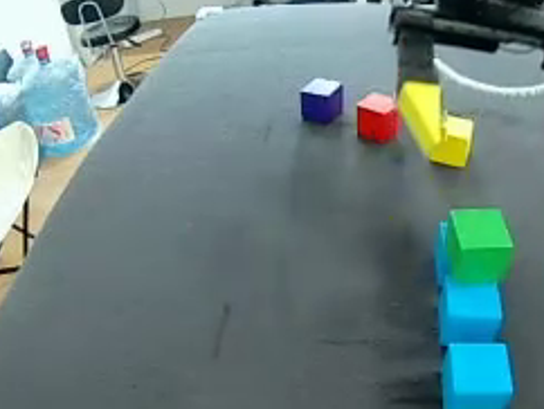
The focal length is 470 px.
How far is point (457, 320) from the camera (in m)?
0.249
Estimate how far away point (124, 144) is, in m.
0.425
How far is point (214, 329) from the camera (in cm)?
28.0
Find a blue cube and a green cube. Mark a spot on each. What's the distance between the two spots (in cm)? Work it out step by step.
Blue cube: pixel (479, 389), depth ≈ 21.8 cm
Green cube: pixel (479, 239), depth ≈ 24.4 cm
Offset across the image ≈ 7.5 cm
Depth offset = 24.4 − 21.8 = 2.6 cm
Straight-line distance = √(offset across the image² + depth offset²) = √(7.5² + 2.6²) = 7.9 cm
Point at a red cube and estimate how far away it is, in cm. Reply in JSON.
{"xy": [378, 122], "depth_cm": 39.7}
